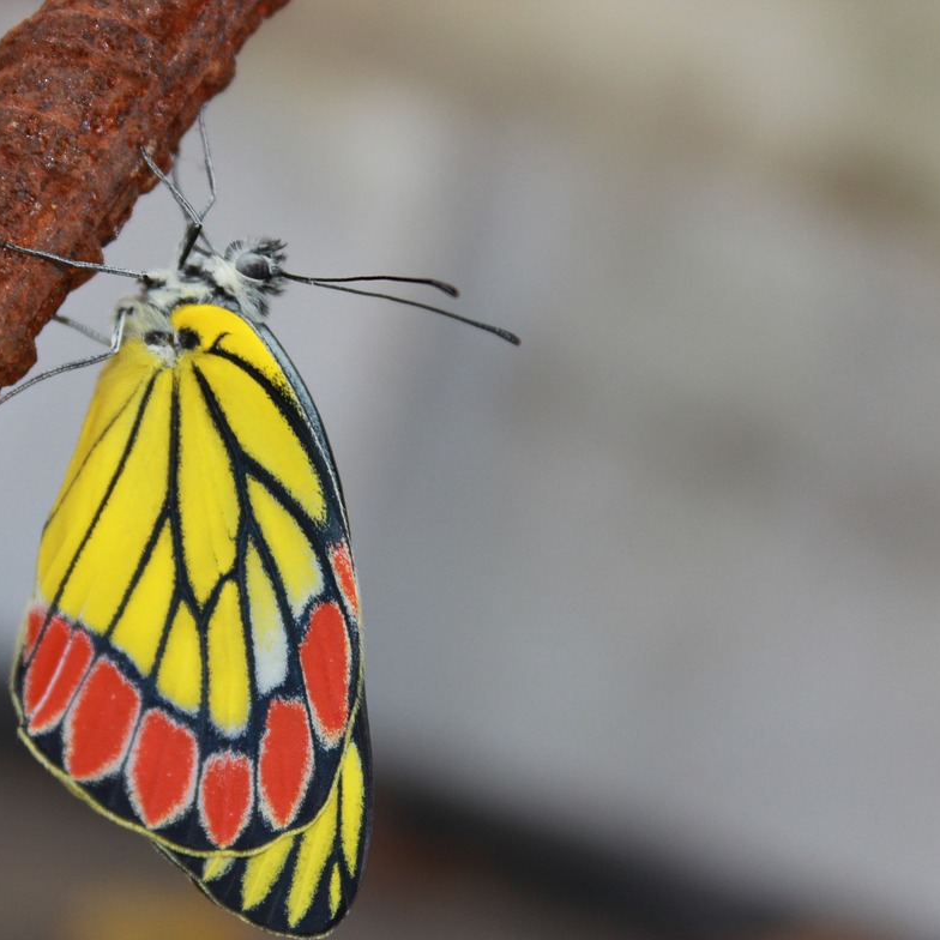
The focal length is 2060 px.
depth to the butterfly at (x=205, y=597): 0.126 m
depth at the spot at (x=203, y=684): 0.123 m
camera proximity the spot at (x=59, y=705) vs the spot at (x=28, y=184): the spot at (x=28, y=184)
range to the spot at (x=320, y=510): 0.127 m
d(the spot at (x=59, y=705), the butterfly at (x=205, y=597)): 0.011 m
the spot at (x=203, y=684)–the spot at (x=320, y=510) distance: 0.013 m
